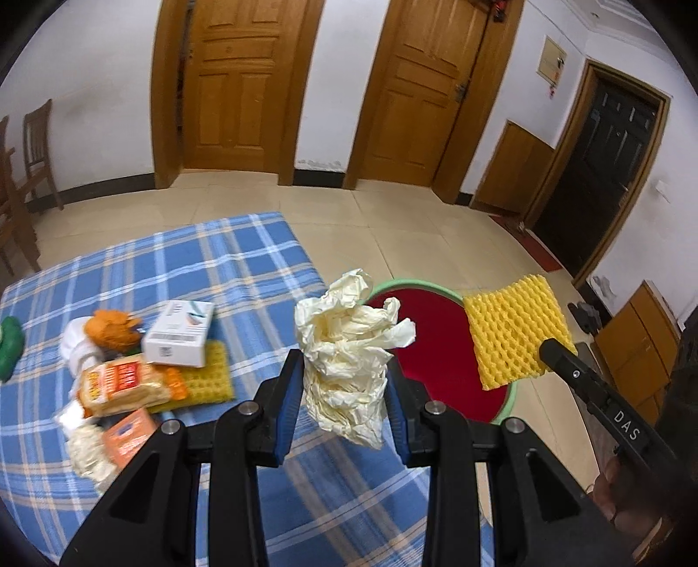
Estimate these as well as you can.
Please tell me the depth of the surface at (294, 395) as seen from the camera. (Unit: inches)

Roughly 3.7 in from the viewpoint.

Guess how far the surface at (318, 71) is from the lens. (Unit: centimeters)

About 117.5 cm from the camera.

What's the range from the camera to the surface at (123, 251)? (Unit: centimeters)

Maybe 28.4 cm.

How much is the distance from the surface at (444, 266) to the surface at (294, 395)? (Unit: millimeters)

About 1439 mm.

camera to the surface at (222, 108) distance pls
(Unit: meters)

The surface at (222, 108) sits about 1.411 m away.

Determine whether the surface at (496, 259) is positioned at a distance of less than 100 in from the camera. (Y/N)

Y.

